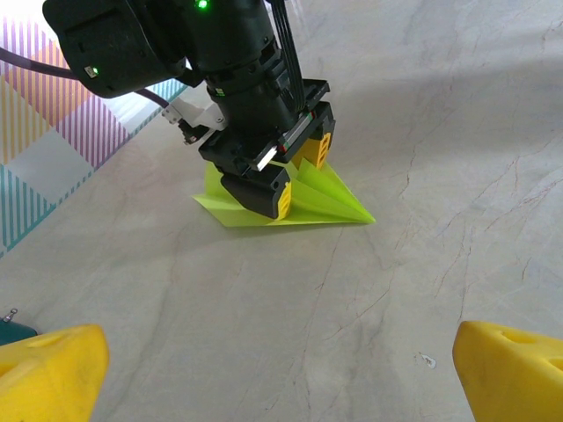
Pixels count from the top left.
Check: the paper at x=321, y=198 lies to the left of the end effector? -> no
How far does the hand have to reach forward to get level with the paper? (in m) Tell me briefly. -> 0.220 m from the fingertips.
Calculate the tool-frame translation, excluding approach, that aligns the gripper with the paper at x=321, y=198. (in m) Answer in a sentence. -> You'd move 0.041 m right and 0.054 m down.
